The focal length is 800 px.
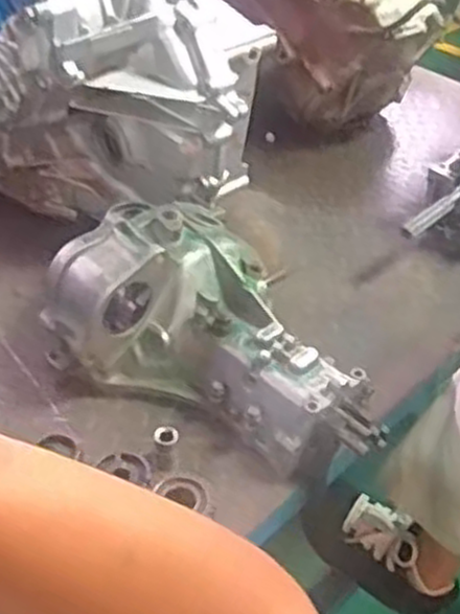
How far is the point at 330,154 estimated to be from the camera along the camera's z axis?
4.414 ft

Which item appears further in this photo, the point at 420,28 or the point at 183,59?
the point at 420,28

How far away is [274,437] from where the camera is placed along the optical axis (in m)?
0.80

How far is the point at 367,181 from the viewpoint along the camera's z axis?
1302 millimetres

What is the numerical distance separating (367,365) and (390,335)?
0.06 metres

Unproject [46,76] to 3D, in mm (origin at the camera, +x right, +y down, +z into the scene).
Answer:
(-196, -247, 874)

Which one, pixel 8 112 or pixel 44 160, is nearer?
pixel 8 112

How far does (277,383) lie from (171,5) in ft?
1.44

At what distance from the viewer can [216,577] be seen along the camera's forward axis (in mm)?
324

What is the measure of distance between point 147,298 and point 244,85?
0.950 feet

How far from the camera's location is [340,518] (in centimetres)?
120.5

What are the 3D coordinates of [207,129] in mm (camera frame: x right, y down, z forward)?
(-26, -210, 951)

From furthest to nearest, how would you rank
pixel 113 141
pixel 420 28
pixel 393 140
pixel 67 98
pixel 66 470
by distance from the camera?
1. pixel 393 140
2. pixel 420 28
3. pixel 113 141
4. pixel 67 98
5. pixel 66 470

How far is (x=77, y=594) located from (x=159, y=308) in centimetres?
55.5

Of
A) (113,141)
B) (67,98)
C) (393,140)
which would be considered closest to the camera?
(67,98)

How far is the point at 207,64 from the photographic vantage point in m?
0.90

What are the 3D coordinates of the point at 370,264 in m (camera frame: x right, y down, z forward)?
(0.197, -0.059, 1.107)

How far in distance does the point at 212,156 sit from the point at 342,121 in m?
0.42

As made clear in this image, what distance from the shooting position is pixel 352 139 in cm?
139.2

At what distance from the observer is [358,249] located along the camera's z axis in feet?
3.72

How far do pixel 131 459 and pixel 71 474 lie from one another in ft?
1.53

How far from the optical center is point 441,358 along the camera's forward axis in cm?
96.2

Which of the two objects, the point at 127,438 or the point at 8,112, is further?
the point at 8,112
